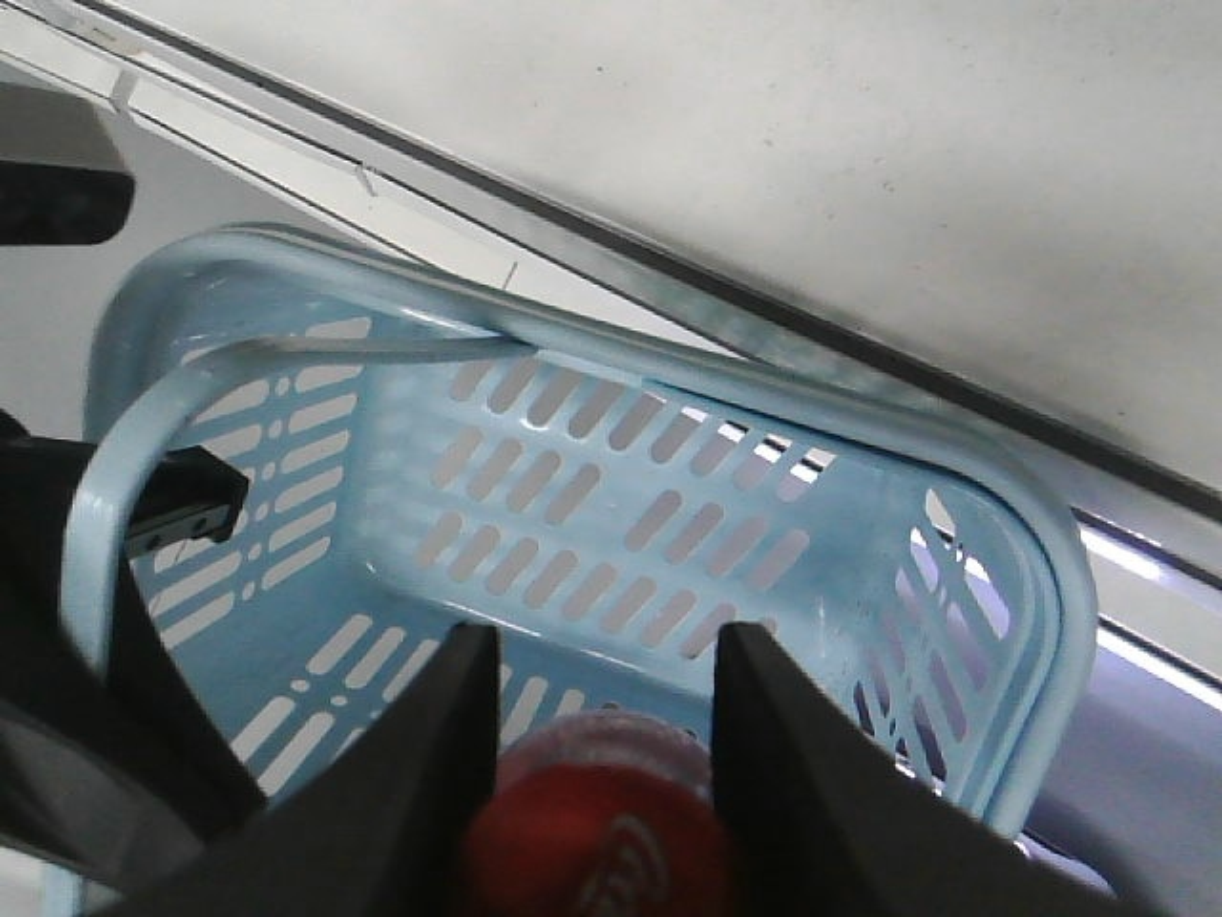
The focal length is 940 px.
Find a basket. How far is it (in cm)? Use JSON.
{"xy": [461, 449], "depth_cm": 37.3}
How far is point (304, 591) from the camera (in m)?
0.360
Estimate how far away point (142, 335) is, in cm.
20.8
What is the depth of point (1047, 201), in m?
0.274
